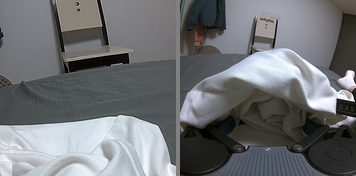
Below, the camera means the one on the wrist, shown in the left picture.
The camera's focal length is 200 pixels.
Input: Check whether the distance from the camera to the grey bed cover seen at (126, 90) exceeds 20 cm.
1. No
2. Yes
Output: 2
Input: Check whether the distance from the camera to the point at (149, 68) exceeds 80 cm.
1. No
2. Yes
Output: 1
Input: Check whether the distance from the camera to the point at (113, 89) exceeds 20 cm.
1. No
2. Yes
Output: 2
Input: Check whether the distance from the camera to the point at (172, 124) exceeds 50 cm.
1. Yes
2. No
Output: 2
